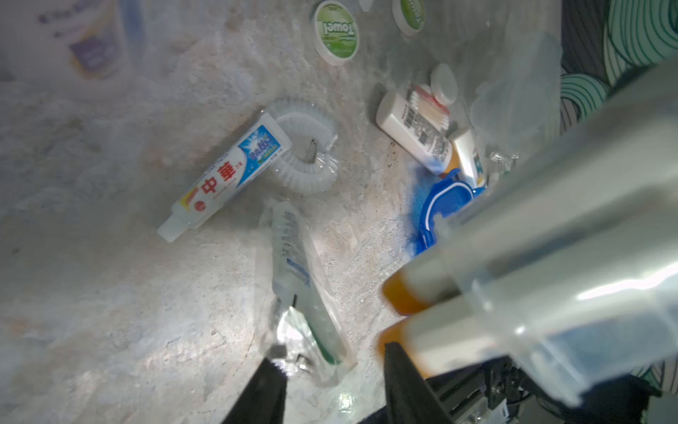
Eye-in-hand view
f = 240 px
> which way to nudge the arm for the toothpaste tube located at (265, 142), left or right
left
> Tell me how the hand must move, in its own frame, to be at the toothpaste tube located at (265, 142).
left by 5.3 centimeters, up by 5.3 centimeters, forward by 12.4 centimeters
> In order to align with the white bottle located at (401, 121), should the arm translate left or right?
right
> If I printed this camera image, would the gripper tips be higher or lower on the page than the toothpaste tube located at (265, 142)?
lower
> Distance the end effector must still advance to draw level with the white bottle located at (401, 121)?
18.3 centimeters
